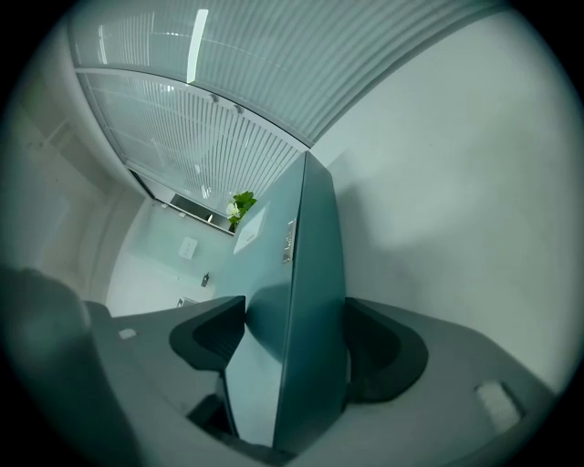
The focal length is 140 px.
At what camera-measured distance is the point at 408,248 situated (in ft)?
0.25

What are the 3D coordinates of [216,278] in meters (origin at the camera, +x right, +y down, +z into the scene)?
(-1.149, 0.730, 1.846)

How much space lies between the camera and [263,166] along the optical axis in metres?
0.60

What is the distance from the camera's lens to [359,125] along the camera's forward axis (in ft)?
0.66

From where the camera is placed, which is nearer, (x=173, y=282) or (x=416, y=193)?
(x=416, y=193)

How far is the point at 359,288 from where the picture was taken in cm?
9.5

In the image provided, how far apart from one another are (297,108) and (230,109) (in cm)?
22.3

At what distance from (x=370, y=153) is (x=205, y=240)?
2248mm

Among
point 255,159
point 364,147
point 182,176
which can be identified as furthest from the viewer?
point 182,176

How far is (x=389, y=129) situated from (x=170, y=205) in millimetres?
2542

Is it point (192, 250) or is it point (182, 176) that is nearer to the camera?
point (182, 176)

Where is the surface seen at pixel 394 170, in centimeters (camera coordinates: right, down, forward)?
(9.7, -5.7, 10.8)

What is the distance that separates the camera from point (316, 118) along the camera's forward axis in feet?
1.17

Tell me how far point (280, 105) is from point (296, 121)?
0.238 feet

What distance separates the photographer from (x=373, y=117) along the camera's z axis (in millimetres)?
170

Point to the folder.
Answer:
(297, 274)

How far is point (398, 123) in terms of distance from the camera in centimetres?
11.8

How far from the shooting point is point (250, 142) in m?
0.49
